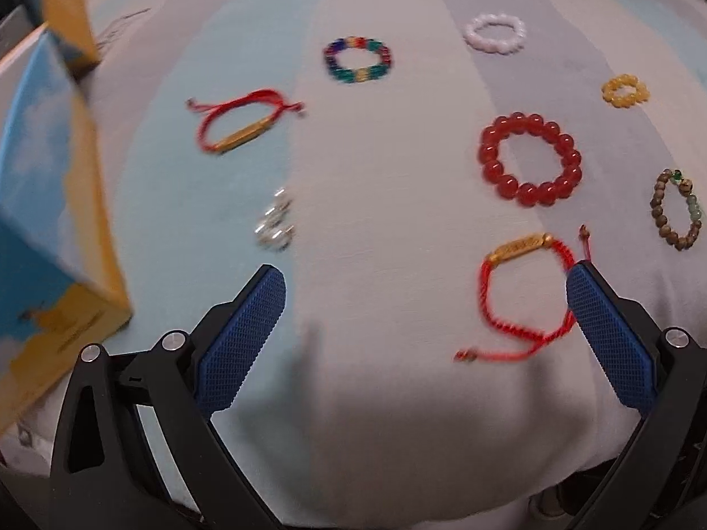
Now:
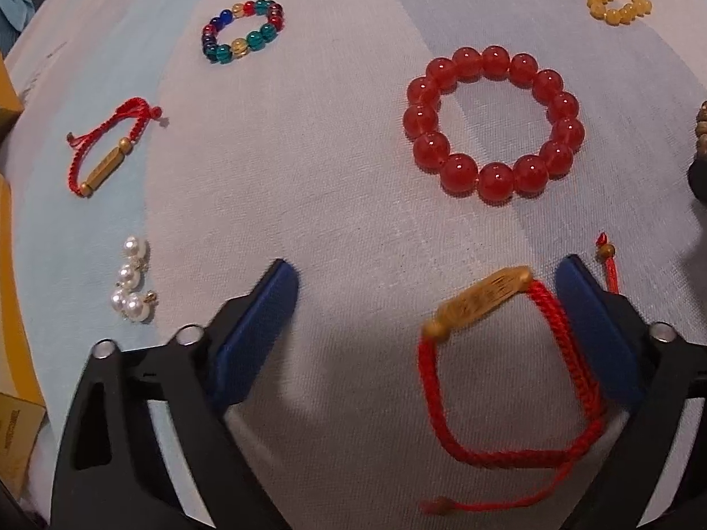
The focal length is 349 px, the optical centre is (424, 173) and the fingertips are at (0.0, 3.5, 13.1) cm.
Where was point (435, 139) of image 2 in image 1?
[496, 164]
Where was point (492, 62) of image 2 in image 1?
[533, 124]
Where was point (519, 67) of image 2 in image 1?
[549, 129]
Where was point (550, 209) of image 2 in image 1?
[557, 213]
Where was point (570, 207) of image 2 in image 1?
[569, 214]
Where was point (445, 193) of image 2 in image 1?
[499, 195]
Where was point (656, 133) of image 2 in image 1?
[631, 181]
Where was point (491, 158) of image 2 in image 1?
[526, 180]
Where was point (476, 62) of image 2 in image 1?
[523, 122]
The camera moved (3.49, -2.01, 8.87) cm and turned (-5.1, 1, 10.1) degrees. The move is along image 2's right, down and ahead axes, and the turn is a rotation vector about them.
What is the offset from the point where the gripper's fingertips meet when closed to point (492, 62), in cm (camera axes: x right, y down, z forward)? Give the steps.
Match in image 1: (533, 124)
Lens distortion: too large to triangulate
Depth ≈ 14.9 cm
Right of the camera ≈ 3.1 cm
Down from the camera ≈ -5.0 cm
From the fingertips = (right, down, depth) - fingertips = (3.1, -5.0, 14.9) - (0.0, 3.5, 13.1) = (3.1, -8.5, 1.8) cm
Is that point where the fingertips would close? no
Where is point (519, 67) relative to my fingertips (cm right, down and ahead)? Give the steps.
Match in image 1: (549, 129)
Lens distortion: too large to triangulate
Depth ≈ 14.8 cm
Right of the camera ≈ 4.3 cm
Down from the camera ≈ -4.8 cm
From the fingertips = (right, down, depth) - fingertips = (4.3, -4.8, 14.8) - (0.0, 3.5, 13.1) = (4.3, -8.3, 1.7) cm
Is that point where the fingertips would close? no
